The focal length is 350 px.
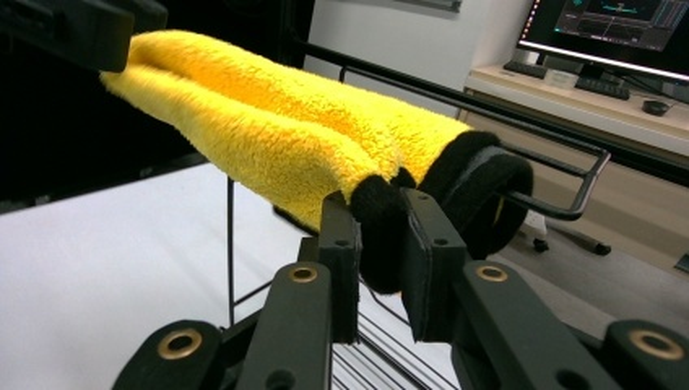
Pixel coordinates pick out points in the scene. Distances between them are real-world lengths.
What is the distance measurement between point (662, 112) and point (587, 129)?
0.644ft

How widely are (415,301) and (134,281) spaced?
1.337 feet

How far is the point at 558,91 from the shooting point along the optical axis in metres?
1.155

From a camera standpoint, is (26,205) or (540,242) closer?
(26,205)

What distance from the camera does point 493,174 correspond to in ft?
0.347

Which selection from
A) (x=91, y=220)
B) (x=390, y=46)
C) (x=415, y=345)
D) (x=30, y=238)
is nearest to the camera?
(x=415, y=345)

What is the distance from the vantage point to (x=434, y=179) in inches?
4.40

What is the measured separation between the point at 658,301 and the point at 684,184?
3.375ft

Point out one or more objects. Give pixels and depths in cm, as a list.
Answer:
- towel [382, 236]: 8.9 cm

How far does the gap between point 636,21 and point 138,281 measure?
1.693m

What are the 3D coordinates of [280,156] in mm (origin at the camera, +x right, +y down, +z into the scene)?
(-21, -12, 116)

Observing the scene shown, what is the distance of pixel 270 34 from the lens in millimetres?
1456

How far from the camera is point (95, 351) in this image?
1.047 feet

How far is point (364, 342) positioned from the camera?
1.189 feet

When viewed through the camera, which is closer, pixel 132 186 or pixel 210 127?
pixel 210 127

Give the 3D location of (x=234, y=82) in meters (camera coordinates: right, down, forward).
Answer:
(-0.045, -0.046, 0.144)

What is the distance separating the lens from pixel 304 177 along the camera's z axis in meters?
0.117

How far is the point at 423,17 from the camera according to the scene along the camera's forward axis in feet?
4.298
